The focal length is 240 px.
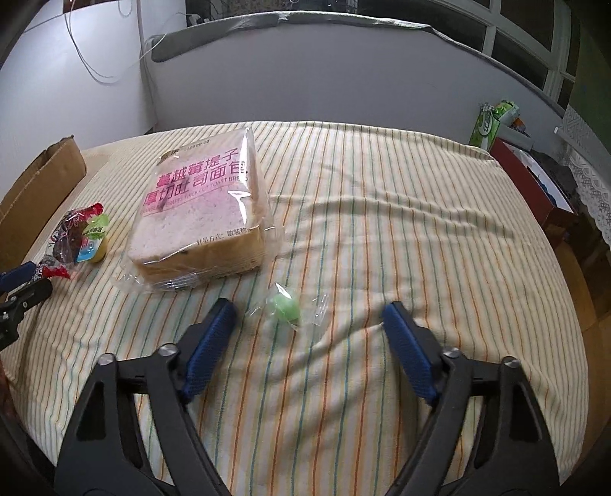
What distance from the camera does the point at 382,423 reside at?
0.252 ft

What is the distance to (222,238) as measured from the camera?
10.6cm

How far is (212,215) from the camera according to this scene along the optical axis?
0.370ft

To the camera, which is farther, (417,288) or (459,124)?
(459,124)

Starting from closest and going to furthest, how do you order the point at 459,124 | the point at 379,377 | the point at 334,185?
the point at 379,377 → the point at 334,185 → the point at 459,124

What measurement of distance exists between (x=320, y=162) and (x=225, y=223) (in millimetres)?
120

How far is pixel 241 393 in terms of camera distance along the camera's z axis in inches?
3.40

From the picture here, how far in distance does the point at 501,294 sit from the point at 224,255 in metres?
0.174

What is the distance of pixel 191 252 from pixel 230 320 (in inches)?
1.48

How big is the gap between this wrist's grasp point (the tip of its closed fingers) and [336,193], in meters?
0.087

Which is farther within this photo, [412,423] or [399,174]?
[399,174]

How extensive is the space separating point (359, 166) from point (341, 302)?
0.130 meters

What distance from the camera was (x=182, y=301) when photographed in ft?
0.377

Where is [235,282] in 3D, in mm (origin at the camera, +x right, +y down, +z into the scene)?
(-39, 23, 125)

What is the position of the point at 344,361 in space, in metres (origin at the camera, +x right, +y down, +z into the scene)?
(0.018, 0.055, 0.097)

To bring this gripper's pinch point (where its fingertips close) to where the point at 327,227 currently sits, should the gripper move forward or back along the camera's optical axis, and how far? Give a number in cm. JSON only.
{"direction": "forward", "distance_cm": 2.3}

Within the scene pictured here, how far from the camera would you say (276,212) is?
0.160m

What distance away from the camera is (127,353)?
9.1 cm

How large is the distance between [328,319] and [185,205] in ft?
0.325

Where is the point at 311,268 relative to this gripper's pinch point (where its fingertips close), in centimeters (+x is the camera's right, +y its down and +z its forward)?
(0.2, -2.1, 0.2)

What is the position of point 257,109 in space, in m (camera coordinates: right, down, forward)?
(-0.145, -0.394, 0.616)

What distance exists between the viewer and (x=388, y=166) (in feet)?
0.652

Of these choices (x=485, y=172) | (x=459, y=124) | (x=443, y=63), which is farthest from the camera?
(x=459, y=124)

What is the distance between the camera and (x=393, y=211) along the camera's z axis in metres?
0.161

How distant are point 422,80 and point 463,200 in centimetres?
55.5

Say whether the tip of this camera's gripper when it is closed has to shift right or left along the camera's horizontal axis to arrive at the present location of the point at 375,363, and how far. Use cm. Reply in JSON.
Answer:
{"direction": "right", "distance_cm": 3.1}

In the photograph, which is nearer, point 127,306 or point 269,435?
point 269,435
